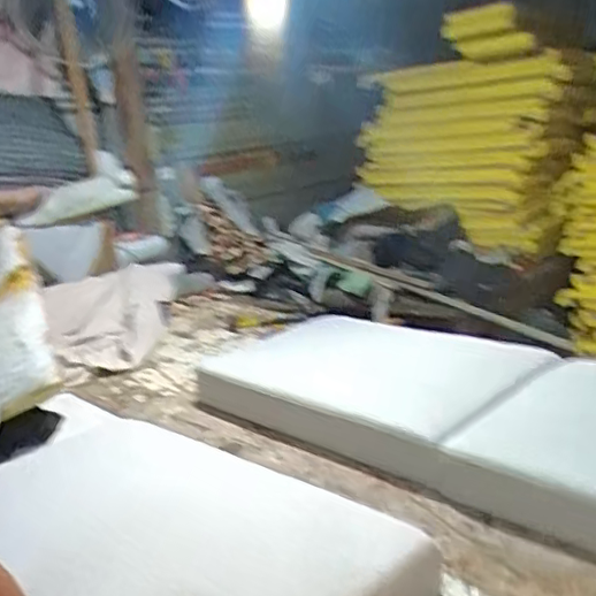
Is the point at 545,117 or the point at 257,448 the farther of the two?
the point at 545,117

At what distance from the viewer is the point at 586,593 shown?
826mm

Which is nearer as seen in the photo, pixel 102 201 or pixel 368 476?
pixel 368 476

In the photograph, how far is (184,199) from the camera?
289.2 centimetres

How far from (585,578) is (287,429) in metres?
0.68

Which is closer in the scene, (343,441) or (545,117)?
(343,441)

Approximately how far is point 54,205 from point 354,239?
124.4cm

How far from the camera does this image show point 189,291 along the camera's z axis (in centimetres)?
258.2

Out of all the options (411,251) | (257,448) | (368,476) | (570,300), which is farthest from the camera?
(411,251)

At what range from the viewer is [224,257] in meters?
2.75

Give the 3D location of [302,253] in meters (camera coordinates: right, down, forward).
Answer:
(0.017, -0.191, 2.759)

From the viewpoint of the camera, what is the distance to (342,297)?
2531 mm

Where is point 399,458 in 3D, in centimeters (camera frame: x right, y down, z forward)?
(18.6, 29.3, 117.0)

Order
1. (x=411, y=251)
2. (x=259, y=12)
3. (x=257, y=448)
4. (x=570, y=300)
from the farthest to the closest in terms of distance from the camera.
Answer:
1. (x=411, y=251)
2. (x=570, y=300)
3. (x=259, y=12)
4. (x=257, y=448)

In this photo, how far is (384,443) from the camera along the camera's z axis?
3.920 feet

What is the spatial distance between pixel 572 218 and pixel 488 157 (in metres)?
0.47

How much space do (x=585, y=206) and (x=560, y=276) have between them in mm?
288

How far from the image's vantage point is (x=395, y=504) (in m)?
1.13

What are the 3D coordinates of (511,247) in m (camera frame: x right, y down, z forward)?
(0.908, -0.213, 2.720)

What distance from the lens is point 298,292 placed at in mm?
2597

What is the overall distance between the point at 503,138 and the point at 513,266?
1.791ft

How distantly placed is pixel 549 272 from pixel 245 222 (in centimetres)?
132.7

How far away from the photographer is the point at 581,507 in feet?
3.00
